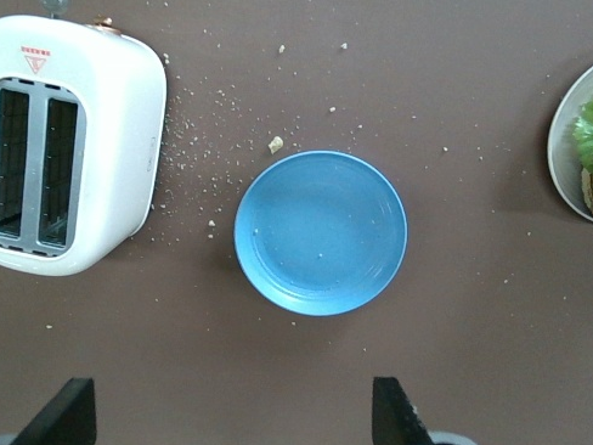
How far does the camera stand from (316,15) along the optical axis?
50.3 centimetres

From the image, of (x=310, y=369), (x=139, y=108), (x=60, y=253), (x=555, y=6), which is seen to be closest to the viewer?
(x=60, y=253)

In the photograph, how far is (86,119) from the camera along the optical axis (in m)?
0.369

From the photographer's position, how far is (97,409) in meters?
0.631

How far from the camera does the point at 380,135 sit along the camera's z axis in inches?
21.22

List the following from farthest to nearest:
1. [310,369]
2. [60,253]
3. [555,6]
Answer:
[310,369] > [555,6] > [60,253]

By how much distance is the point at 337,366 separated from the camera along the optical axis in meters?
0.617

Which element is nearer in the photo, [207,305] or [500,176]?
[500,176]

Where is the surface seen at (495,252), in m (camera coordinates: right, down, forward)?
(0.236, 0.035, 0.578)

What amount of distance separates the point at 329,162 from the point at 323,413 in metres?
0.339

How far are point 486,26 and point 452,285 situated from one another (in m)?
0.297

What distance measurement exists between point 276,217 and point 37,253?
0.260 meters

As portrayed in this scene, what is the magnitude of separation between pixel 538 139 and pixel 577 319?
0.233m

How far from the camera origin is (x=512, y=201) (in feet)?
1.843

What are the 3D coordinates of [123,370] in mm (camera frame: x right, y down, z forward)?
(-231, 196, 615)

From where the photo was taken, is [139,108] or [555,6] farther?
[555,6]

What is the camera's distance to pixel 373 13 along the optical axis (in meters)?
0.504

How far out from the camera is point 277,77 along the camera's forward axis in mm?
520

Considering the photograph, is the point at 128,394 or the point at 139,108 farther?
the point at 128,394

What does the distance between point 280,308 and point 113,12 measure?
39.5cm

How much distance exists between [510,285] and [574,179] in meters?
0.142

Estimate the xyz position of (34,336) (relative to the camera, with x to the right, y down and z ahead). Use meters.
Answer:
(-0.345, 0.150, 0.600)

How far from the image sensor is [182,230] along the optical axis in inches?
22.24
